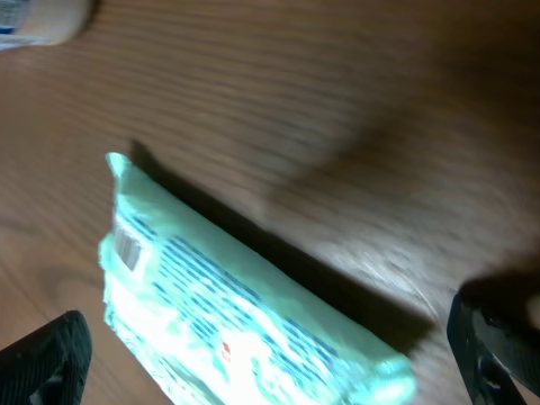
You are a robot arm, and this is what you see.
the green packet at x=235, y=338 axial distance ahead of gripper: 1.5 centimetres
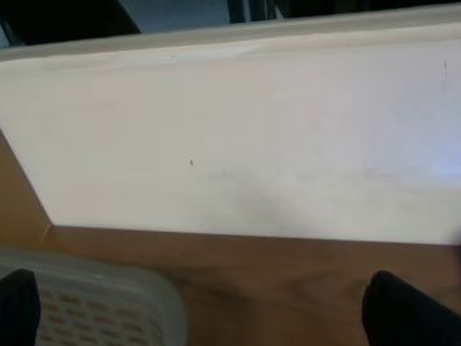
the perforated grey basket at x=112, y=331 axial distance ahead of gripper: 22.9 centimetres
